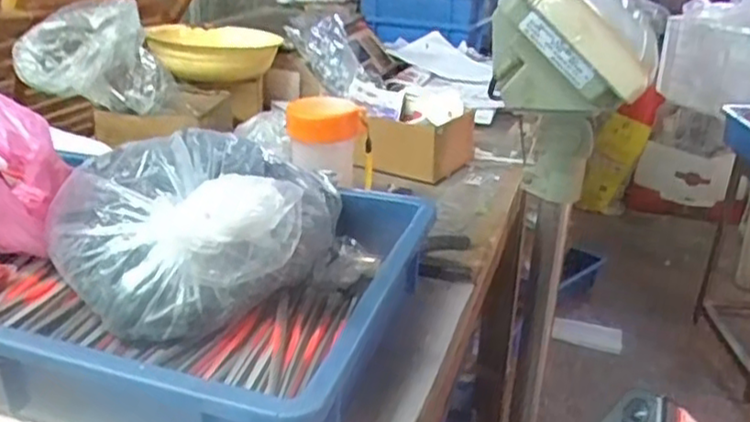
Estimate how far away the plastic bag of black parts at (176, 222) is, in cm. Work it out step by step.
Endpoints: (47, 235), (335, 235)
Real size ~ 20.9 cm
Size in the image = 335 - 47 = 288 px
Focal length ~ 700 px
Distance = focal length * real size / size in the image = 700 * 20.9 / 288 = 50.8 cm
